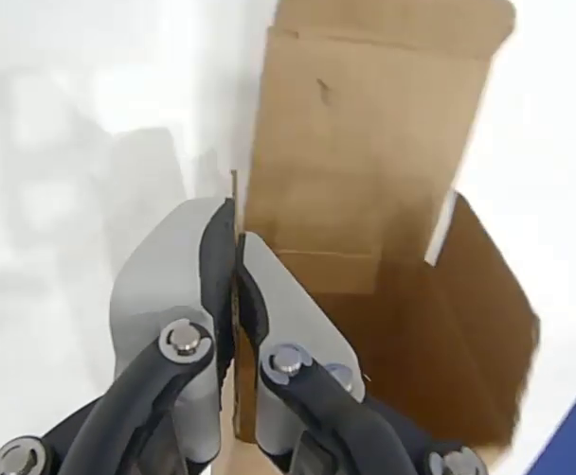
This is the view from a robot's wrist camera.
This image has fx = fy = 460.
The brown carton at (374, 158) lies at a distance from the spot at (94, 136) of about 10 centimetres.
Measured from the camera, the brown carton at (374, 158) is 16 centimetres away.
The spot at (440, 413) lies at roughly 16 centimetres from the camera.
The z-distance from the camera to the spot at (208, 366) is 8 centimetres.
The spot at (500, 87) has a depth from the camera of 26 centimetres.
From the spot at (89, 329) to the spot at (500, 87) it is 25 centimetres.
